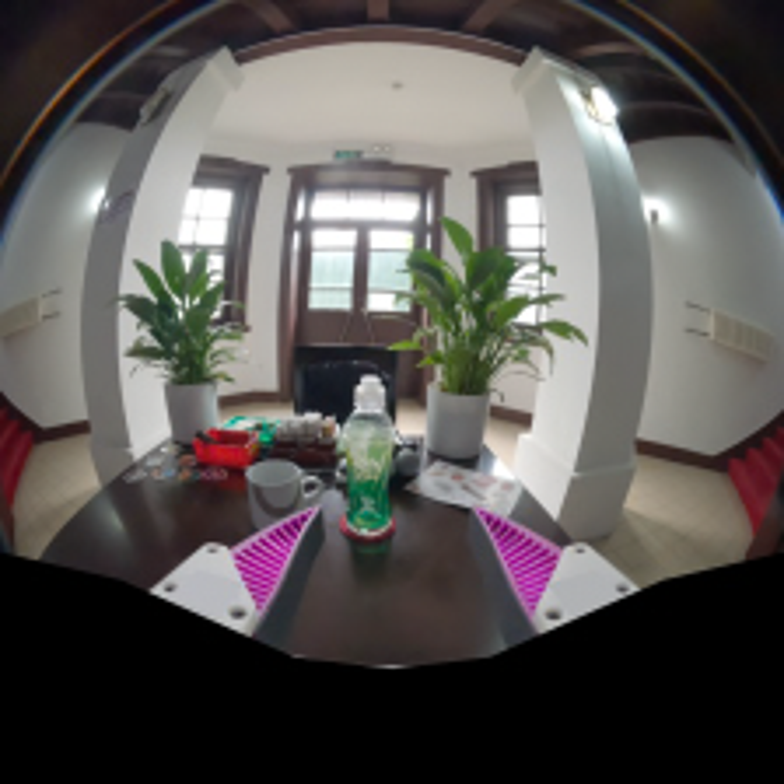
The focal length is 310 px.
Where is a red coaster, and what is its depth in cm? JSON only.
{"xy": [386, 533], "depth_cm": 42.1}
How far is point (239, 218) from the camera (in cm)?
279.3
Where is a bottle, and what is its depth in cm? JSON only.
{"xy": [369, 435], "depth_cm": 38.2}
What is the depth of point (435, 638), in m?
0.240
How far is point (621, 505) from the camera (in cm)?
119.1
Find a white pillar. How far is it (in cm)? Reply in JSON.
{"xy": [575, 460], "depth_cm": 113.9}
